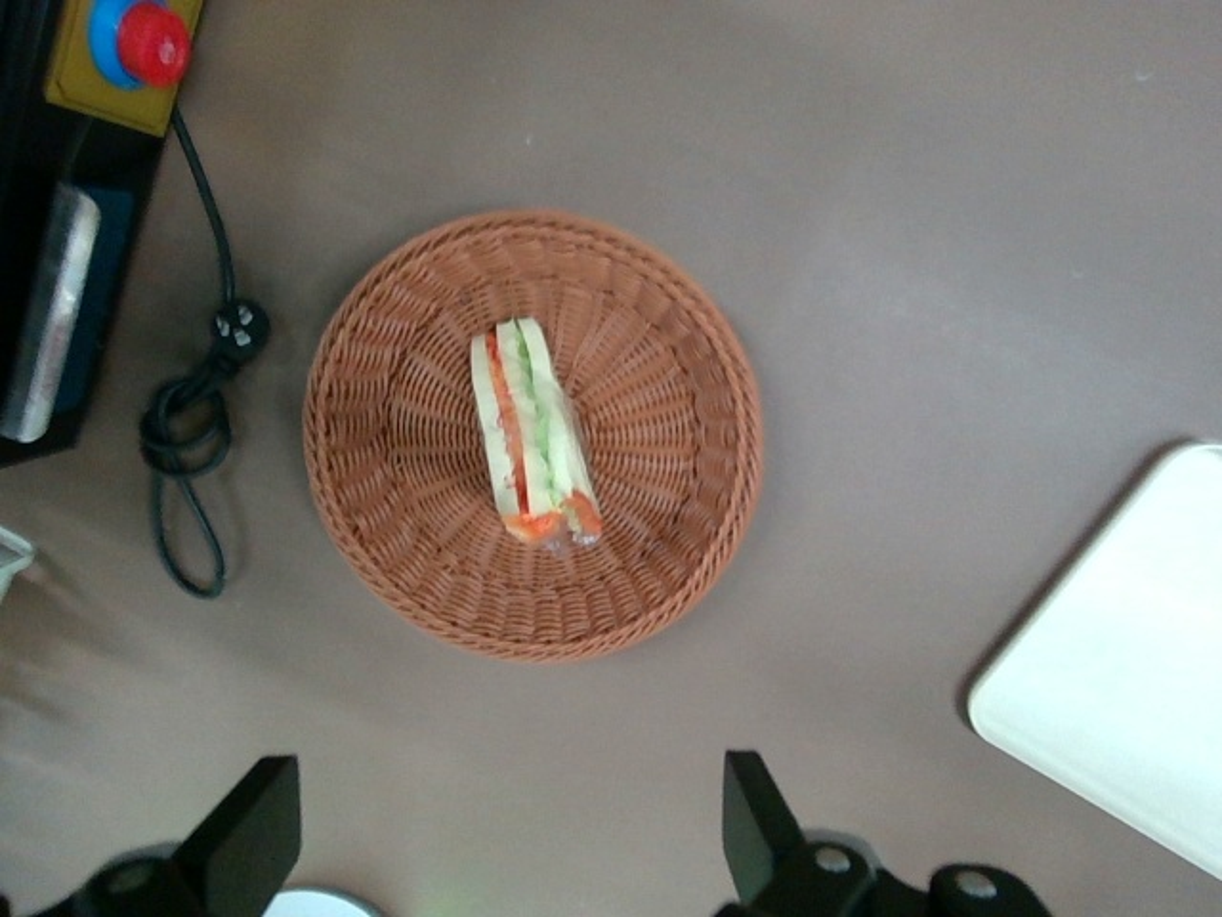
I'm about to grab the basket at pixel 382,556. How wide is it?
A) 65.0 centimetres B) 43.9 centimetres C) 96.2 centimetres D) 29.6 centimetres
D

Does a 14 centimetres opening suffice to grasp the sandwich at pixel 531,432 across its width?
A) Yes B) No
A

